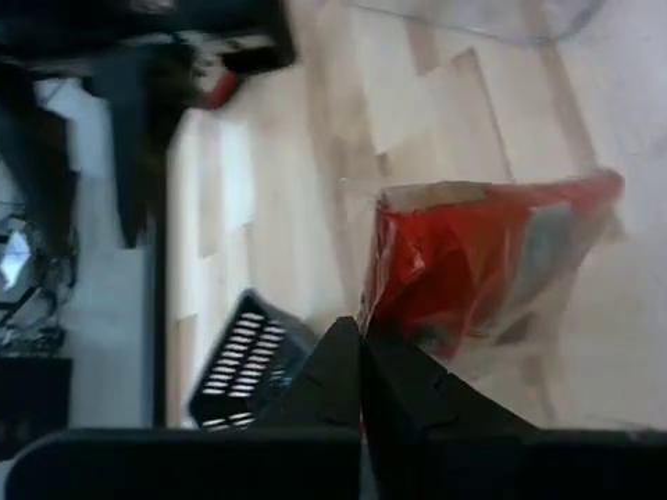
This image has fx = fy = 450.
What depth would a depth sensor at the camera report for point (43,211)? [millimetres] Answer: I'd say 180 mm.
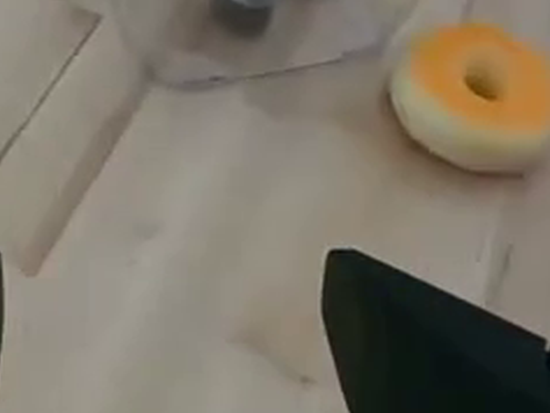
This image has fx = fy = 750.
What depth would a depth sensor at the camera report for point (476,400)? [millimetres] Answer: I'd say 79 mm.
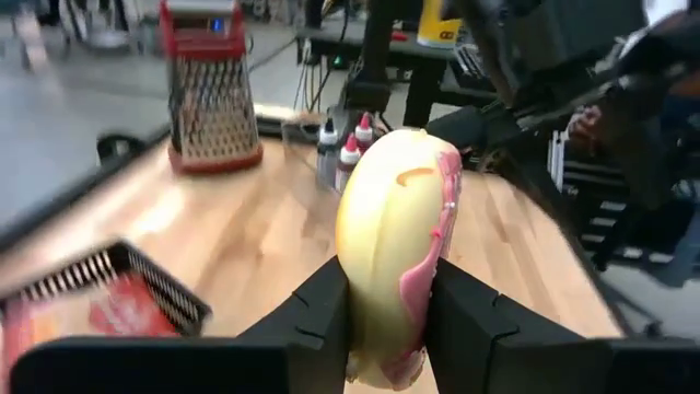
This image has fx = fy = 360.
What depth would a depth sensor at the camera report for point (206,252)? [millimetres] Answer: I'd say 447 mm.
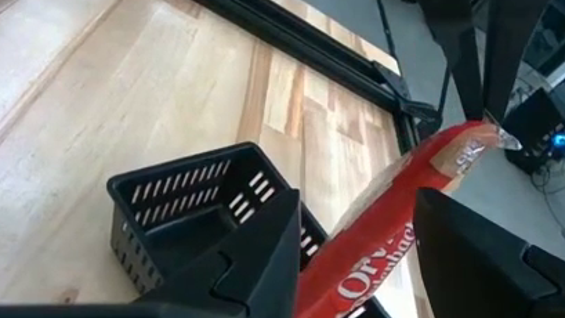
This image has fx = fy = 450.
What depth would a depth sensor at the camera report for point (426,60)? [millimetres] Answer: I'd say 3573 mm.
